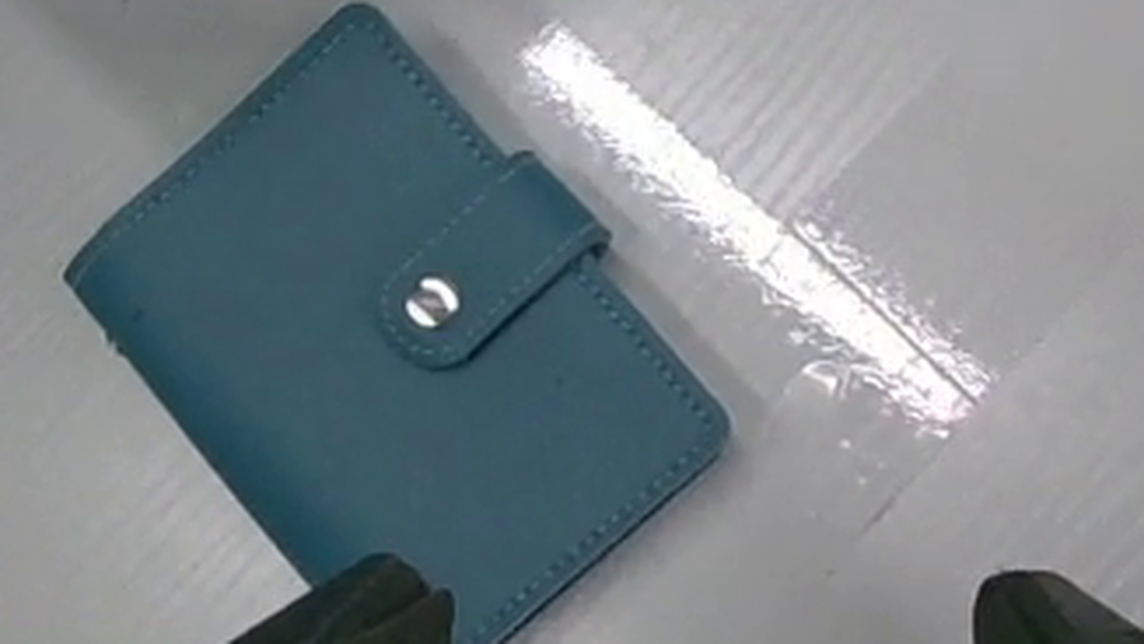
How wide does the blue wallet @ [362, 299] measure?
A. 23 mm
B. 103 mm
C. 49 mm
B

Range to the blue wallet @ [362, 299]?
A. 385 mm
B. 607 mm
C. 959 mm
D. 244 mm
D

